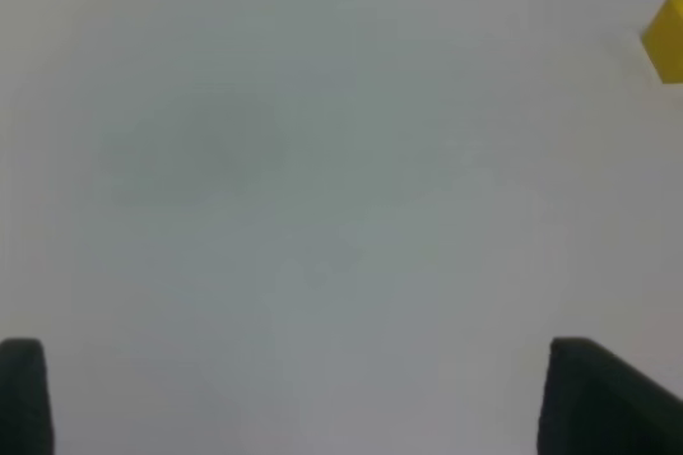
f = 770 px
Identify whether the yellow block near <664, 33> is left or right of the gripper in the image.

Right.

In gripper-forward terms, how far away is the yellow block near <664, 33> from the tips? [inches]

Approximately 14.2 inches.

